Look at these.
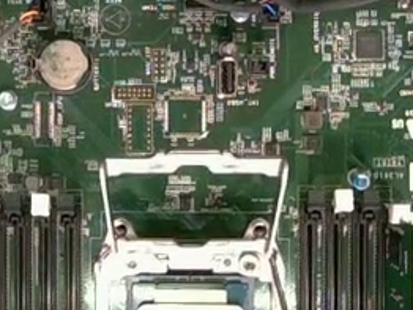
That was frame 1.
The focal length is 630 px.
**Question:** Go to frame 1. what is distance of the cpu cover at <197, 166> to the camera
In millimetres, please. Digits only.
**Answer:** 253

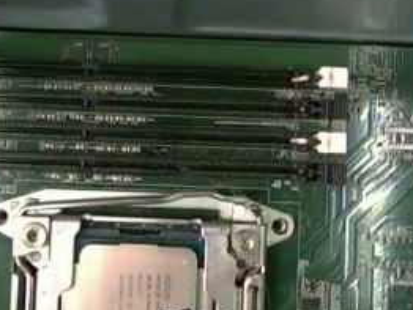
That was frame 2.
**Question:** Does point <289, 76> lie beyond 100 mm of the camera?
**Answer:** Yes.

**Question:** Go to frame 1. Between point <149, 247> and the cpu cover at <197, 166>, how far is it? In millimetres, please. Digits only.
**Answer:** 38

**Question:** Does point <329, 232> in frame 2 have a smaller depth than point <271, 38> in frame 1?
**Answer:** Yes.

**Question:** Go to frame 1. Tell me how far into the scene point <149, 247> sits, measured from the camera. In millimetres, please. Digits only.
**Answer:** 244

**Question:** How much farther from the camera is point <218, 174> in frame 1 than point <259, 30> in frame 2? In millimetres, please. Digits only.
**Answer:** 48

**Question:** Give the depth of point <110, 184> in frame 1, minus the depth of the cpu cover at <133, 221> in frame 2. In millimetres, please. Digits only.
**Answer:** 45

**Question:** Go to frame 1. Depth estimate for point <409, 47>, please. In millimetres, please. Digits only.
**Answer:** 254

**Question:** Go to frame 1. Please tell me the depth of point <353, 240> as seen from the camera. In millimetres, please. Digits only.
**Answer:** 254

